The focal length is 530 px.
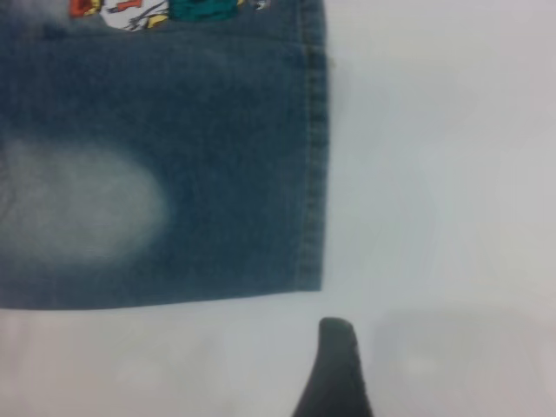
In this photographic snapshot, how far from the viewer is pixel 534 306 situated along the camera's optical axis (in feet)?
1.223

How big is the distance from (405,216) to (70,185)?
0.259 meters

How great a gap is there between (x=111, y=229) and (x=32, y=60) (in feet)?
0.511

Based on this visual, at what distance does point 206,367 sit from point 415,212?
190 millimetres

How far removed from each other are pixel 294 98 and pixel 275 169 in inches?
2.30

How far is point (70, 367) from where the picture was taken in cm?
39.2

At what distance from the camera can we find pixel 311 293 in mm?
386

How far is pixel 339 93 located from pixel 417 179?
0.091 m

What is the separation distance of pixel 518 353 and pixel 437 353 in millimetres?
54

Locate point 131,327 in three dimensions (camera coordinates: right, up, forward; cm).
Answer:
(-10.5, -8.5, 39.3)

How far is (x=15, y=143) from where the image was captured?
42.7 cm

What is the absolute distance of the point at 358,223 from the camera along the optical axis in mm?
394

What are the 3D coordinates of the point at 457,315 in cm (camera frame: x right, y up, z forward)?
(13.0, -7.2, 37.6)

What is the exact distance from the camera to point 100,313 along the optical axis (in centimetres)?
39.8

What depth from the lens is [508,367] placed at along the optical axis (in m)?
0.367

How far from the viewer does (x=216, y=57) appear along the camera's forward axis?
41.7 centimetres

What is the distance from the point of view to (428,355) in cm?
37.2

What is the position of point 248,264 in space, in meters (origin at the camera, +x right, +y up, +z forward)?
(-0.018, -0.038, 0.394)
